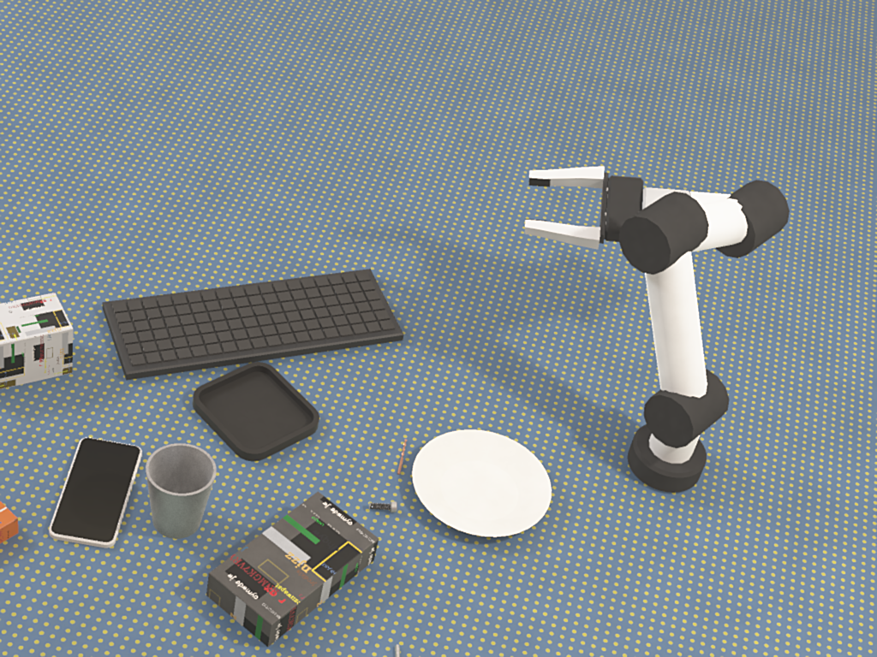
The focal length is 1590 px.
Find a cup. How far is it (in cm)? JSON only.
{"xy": [179, 477], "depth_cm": 175.7}
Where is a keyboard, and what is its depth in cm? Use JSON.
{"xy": [249, 322], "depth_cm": 199.1}
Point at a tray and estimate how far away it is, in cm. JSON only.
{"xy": [255, 411], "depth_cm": 190.1}
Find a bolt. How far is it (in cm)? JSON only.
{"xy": [384, 506], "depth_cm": 181.8}
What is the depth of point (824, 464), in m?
2.00
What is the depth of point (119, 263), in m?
2.06
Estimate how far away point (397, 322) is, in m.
2.04
